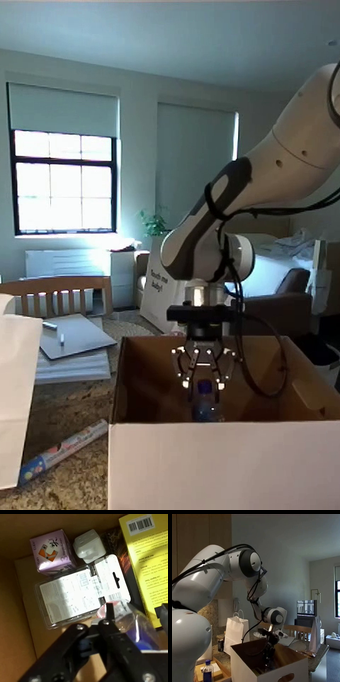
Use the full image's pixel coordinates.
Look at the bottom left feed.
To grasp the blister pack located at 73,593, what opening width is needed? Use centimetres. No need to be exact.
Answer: 9
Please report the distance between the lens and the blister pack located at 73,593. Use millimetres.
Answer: 333
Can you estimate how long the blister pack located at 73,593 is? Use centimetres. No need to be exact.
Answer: 18
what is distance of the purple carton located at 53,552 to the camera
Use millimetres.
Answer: 297
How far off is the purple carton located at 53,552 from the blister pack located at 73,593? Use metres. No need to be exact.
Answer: 0.08
